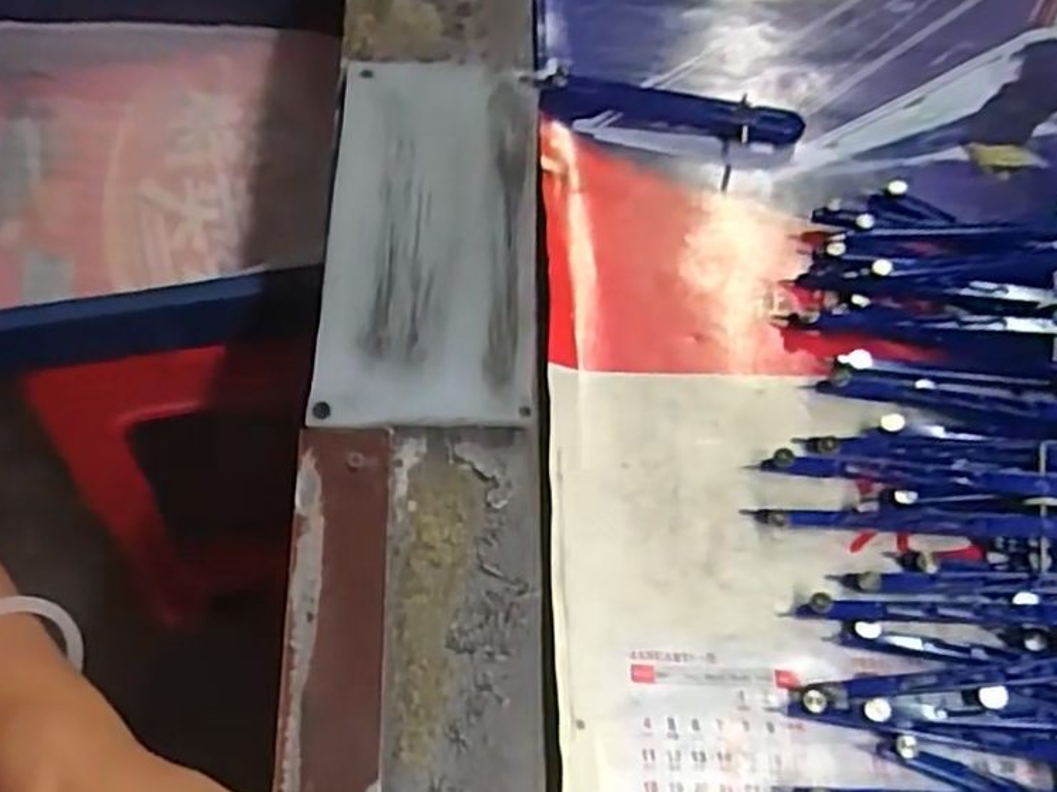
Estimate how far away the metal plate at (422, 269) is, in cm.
39.2
